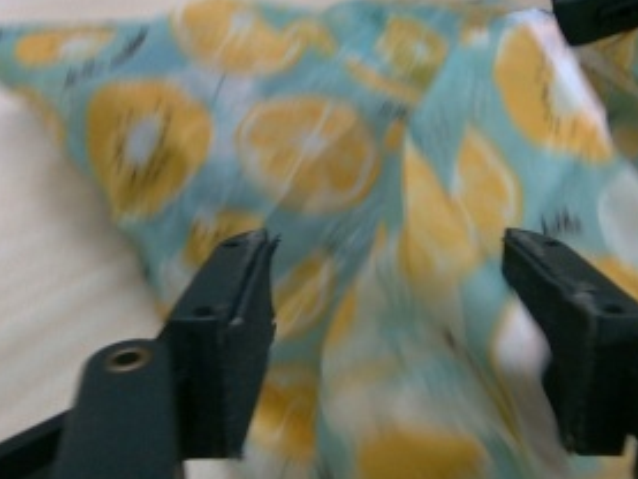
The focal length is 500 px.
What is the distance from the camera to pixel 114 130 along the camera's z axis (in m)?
0.190

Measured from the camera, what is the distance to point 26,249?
0.198 meters

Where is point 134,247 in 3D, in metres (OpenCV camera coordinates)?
(-0.074, 0.003, 0.207)

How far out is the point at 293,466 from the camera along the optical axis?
6.57 inches

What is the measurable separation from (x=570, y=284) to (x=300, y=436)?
11.8 cm

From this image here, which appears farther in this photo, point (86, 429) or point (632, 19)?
point (632, 19)

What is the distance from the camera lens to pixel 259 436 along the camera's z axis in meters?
0.168

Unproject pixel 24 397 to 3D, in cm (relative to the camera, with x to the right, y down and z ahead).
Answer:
(-9.6, 5.1, 16.9)

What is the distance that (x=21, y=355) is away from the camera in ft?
0.577

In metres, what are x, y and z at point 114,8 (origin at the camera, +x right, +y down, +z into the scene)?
(-0.119, -0.135, 0.295)

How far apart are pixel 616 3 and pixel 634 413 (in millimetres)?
215

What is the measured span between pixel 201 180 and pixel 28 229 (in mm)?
75

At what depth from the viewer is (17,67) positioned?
0.200m

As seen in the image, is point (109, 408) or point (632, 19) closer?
point (109, 408)

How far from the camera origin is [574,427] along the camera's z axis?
7.4 centimetres

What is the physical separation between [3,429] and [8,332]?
3.3 centimetres

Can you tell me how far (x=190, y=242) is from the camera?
0.189m

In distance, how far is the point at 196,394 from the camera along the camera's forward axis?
0.246 feet

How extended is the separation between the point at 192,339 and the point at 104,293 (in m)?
0.136
